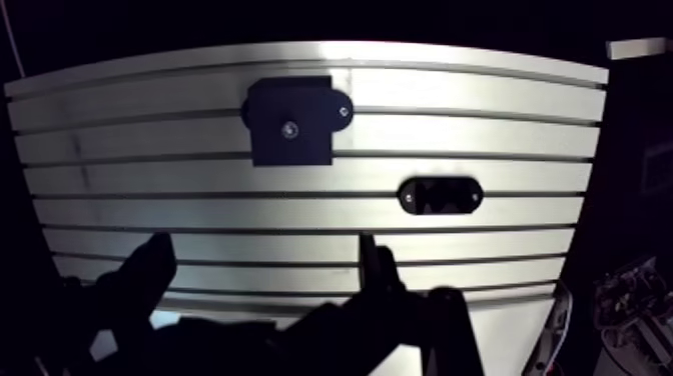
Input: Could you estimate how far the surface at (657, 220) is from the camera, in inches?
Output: 61.9
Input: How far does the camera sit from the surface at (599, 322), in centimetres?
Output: 161.8
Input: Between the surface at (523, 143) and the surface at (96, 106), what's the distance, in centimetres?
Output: 51.4
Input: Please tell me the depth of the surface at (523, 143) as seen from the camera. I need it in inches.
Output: 16.3
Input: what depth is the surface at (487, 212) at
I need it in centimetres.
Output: 45.6
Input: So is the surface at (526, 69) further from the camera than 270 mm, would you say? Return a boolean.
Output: true
